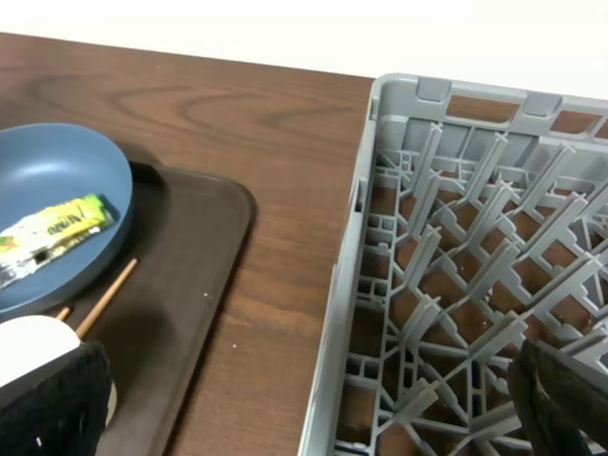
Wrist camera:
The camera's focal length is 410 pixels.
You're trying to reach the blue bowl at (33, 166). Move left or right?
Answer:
Compared with the jaws, the blue bowl at (33, 166) is off to the left.
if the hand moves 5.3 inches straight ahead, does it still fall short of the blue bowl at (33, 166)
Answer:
Yes.
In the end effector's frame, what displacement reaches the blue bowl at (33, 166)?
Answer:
The hand-frame displacement from the fingertips to the blue bowl at (33, 166) is 10.8 inches left, 1.8 inches down and 12.8 inches forward.
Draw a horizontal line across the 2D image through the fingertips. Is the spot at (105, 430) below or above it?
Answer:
The spot at (105, 430) appears below the fingertips in the 2D image.
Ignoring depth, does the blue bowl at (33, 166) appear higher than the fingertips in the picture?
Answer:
Yes.
